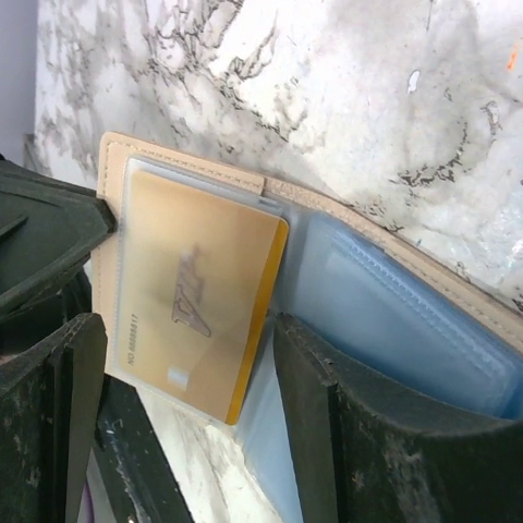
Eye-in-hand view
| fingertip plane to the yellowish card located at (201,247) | 2 cm |
